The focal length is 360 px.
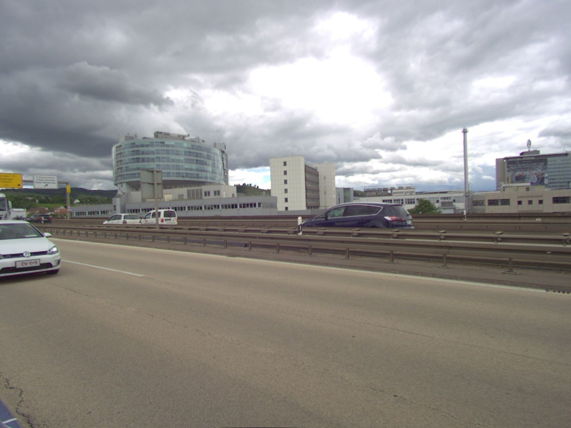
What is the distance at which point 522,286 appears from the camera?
694 centimetres

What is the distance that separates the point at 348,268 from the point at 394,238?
3.04 metres

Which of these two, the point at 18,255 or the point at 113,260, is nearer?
the point at 18,255

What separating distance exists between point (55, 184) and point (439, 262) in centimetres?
6944

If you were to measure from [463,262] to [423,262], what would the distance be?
3.06ft

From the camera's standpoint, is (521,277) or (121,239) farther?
(121,239)

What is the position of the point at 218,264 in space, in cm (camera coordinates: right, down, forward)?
(-193, 141, 1017)

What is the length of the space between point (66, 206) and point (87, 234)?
49391 millimetres

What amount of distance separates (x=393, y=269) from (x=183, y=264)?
573 cm

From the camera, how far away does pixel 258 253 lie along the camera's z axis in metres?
12.1

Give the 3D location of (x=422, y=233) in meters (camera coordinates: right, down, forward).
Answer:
(3.86, 0.54, 10.37)

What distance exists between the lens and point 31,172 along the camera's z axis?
58.4 metres

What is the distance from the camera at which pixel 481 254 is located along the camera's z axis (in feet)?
26.8

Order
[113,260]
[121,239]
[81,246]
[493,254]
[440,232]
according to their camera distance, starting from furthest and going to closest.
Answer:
[121,239]
[81,246]
[113,260]
[440,232]
[493,254]

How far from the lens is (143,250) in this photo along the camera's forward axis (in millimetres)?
14232

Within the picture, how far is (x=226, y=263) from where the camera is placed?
10.5 metres

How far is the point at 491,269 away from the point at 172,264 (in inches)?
321

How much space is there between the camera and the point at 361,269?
895 centimetres

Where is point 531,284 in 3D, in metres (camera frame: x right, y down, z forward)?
(4.70, 1.32, 7.16)

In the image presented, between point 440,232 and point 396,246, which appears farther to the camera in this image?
point 440,232

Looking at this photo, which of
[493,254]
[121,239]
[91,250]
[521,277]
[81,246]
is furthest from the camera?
[121,239]

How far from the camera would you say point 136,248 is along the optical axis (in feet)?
50.9

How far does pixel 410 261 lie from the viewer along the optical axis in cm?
969
